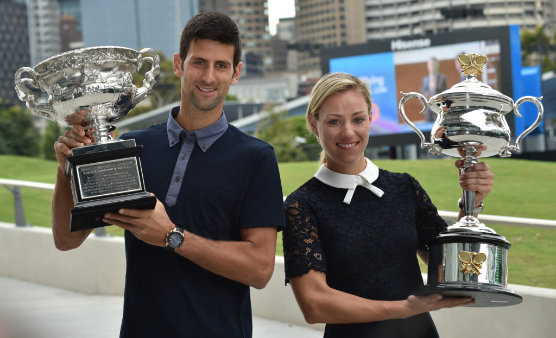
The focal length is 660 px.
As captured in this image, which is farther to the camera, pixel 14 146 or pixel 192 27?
pixel 14 146

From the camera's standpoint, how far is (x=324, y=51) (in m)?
23.0

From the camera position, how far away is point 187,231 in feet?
6.14

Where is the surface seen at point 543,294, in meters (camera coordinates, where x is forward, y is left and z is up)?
(3.61, -1.46, -0.69)

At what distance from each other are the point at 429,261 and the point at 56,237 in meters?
1.21

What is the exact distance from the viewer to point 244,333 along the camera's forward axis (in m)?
2.03

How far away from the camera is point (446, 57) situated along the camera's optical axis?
21.7 m

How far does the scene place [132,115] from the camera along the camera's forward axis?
5981cm

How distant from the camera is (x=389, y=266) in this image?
6.67ft

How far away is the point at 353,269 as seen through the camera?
2008 mm

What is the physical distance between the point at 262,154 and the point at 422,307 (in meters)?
0.65

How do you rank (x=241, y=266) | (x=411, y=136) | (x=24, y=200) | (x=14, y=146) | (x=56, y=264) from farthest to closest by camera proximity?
(x=14, y=146), (x=411, y=136), (x=24, y=200), (x=56, y=264), (x=241, y=266)

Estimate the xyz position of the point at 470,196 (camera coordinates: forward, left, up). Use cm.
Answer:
(216, -63, -9)

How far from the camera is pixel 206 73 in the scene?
1.98 m

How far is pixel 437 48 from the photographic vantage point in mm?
21859

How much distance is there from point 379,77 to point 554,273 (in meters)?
16.5

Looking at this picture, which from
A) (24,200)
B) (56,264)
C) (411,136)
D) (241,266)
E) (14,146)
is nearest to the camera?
(241,266)

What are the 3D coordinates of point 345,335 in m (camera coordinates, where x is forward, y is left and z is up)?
(2.04, -0.21, -0.51)

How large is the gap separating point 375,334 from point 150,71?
3.62 ft

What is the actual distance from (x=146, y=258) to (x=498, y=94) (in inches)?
50.0

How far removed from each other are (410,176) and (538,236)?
559 centimetres

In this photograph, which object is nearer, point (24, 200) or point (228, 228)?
point (228, 228)
